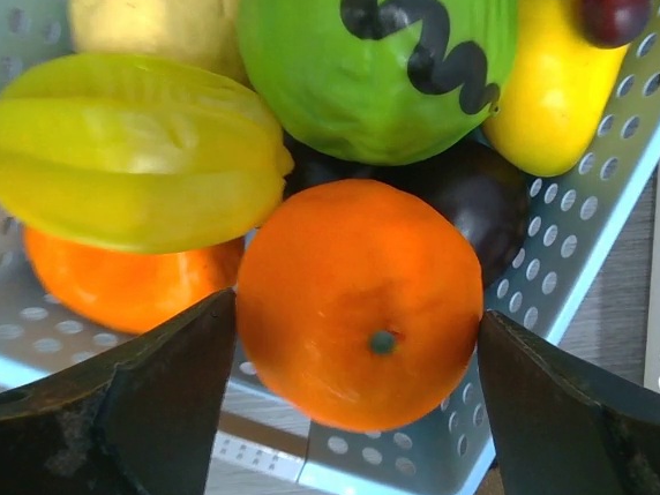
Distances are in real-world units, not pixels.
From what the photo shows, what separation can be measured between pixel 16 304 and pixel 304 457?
0.13m

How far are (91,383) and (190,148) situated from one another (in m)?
0.07

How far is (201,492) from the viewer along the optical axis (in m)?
0.12

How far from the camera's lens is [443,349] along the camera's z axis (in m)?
0.13

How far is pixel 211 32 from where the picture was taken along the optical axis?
16.0 centimetres

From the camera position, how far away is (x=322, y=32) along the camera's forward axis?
12.1 cm

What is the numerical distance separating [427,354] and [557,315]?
66 millimetres

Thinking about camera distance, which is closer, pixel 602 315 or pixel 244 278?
pixel 244 278

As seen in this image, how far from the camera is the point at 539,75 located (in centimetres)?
16.3

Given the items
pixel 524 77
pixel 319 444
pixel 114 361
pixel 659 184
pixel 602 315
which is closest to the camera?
pixel 114 361

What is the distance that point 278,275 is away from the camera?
13.2 centimetres

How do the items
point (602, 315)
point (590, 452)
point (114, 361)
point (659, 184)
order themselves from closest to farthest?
point (590, 452) < point (114, 361) < point (659, 184) < point (602, 315)

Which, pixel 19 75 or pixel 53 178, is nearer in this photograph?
pixel 53 178

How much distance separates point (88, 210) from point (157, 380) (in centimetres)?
6.9

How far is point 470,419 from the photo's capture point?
19.8 centimetres

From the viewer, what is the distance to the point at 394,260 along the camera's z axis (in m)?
0.13

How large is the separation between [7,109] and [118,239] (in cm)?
5.1

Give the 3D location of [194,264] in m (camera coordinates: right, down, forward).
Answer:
(-0.051, 0.007, 0.192)

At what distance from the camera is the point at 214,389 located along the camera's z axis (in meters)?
0.13

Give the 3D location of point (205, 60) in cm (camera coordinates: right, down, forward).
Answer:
(-3.8, -5.8, 16.0)

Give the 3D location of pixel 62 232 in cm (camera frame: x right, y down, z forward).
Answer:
(-7.3, -0.4, 14.2)

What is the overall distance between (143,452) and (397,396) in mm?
64

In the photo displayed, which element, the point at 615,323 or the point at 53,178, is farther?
the point at 615,323
